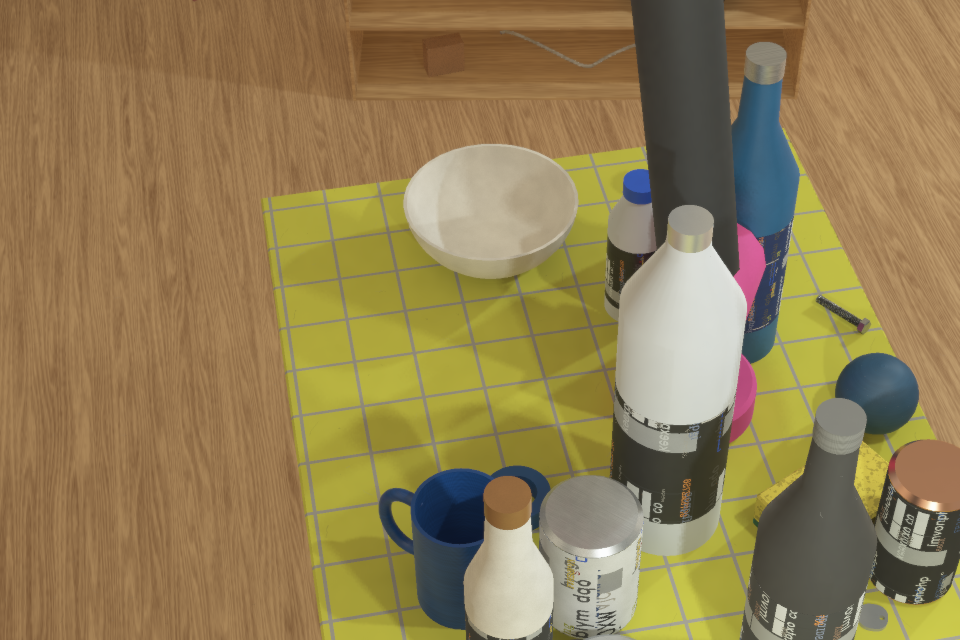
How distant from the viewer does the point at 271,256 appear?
60.79 inches

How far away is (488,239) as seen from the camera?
1548mm

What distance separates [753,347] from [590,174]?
0.921ft

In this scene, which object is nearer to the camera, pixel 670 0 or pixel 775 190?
pixel 670 0

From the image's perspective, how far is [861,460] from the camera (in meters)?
1.317

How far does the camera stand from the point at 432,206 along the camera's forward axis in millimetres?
1551

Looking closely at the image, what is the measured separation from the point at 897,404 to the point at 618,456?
0.805 feet

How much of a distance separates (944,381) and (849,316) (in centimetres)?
118.0

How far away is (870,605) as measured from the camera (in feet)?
4.135

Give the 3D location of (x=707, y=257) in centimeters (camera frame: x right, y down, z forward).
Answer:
(15.1, -4.2, 111.8)

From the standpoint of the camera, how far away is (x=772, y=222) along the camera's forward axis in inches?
52.06

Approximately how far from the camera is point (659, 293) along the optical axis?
1129mm

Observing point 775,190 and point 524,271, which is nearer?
point 775,190

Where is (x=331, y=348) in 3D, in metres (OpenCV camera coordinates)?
(-0.129, 0.025, 1.461)

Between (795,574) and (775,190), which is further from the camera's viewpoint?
(775,190)

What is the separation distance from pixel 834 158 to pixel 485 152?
151.8 cm

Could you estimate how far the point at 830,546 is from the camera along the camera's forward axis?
1045mm
